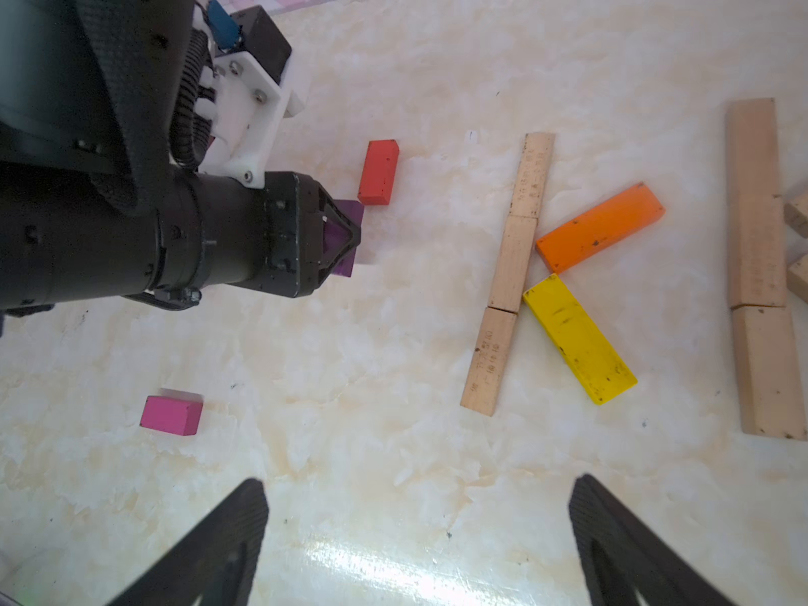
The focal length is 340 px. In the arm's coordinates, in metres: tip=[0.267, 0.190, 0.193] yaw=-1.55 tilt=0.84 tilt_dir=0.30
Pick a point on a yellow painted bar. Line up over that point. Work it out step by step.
Yellow painted bar: at (578, 339)
Going straight down, the gripper lands at: (485, 456)
Offset right in the picture ~ 0.075 m
Offset up in the picture ~ 0.076 m
Picture right, in the arm's axes = (cos(yaw), sin(yaw)) = (cos(-1.55), sin(-1.55)) = (0.021, -1.000)
Picture up, in the arm's axes = (-sin(yaw), cos(yaw)) = (1.000, 0.021)
Move = offset right * picture right + offset up * picture up = 0.075 * (0.021, -1.000) + 0.076 * (1.000, 0.021) = (0.078, -0.073) m
New position = tip + move = (0.267, 0.190) + (0.078, -0.073) = (0.345, 0.117) m
Length of the move = sqrt(0.078**2 + (-0.073)**2) = 0.107 m
Already lined up (within 0.02 m)? 0.107 >= 0.02, so no
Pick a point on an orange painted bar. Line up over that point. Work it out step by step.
Orange painted bar: at (600, 229)
Going straight down, the gripper lands at: (485, 456)
Offset right in the picture ~ 0.100 m
Offset up in the picture ~ 0.155 m
Picture right, in the arm's axes = (cos(yaw), sin(yaw)) = (cos(-1.55), sin(-1.55)) = (0.021, -1.000)
Picture up, in the arm's axes = (-sin(yaw), cos(yaw)) = (1.000, 0.021)
Move = offset right * picture right + offset up * picture up = 0.100 * (0.021, -1.000) + 0.155 * (1.000, 0.021) = (0.157, -0.097) m
New position = tip + move = (0.267, 0.190) + (0.157, -0.097) = (0.424, 0.093) m
Length of the move = sqrt(0.157**2 + (-0.097)**2) = 0.185 m
Already lined up (within 0.02 m)? 0.185 >= 0.02, so no
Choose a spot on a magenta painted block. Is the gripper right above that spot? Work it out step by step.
Magenta painted block: at (173, 414)
Going straight down, the gripper lands at: (485, 456)
Offset right in the picture ~ -0.296 m
Offset up in the picture ~ 0.029 m
Picture right, in the arm's axes = (cos(yaw), sin(yaw)) = (cos(-1.55), sin(-1.55)) = (0.021, -1.000)
Picture up, in the arm's axes = (-sin(yaw), cos(yaw)) = (1.000, 0.021)
Move = offset right * picture right + offset up * picture up = -0.296 * (0.021, -1.000) + 0.029 * (1.000, 0.021) = (0.023, 0.297) m
New position = tip + move = (0.267, 0.190) + (0.023, 0.297) = (0.290, 0.487) m
Length of the move = sqrt(0.023**2 + 0.297**2) = 0.298 m
Lined up (within 0.02 m)? 0.298 >= 0.02, so no
